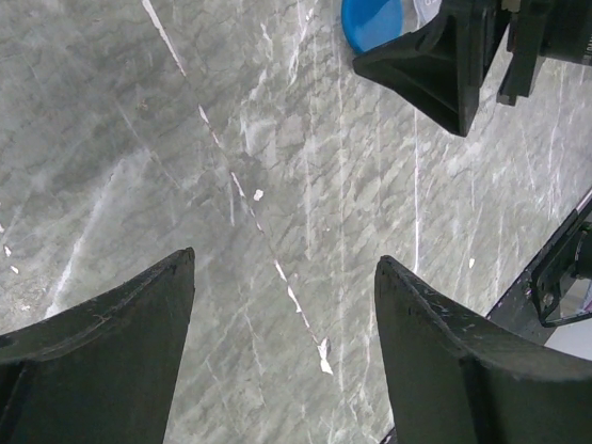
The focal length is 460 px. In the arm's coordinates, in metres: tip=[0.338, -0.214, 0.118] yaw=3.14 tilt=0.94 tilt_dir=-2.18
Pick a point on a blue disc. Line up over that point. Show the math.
Blue disc: at (371, 2)
Spot straight below the gripper: (162, 214)
Offset right in the picture ≈ 0.135 m
Offset up in the picture ≈ 0.122 m
Picture right, in the arm's axes = (cos(yaw), sin(yaw)) = (cos(3.14), sin(3.14)) = (-1.000, 0.002)
Picture up, in the arm's axes = (-sin(yaw), cos(yaw)) = (-0.002, -1.000)
Move = offset right × picture right + offset up × picture up = 0.135 × (-1.000, 0.002) + 0.122 × (-0.002, -1.000) = (-0.135, -0.122) m
Goal = tip + move = (0.338, -0.214) + (-0.135, -0.122) = (0.203, -0.336) m
Length of the move = √((-0.135)² + (-0.122)²) = 0.182 m
Lined up to begin with (within 0.02 m)? 0.182 ≥ 0.02, so no
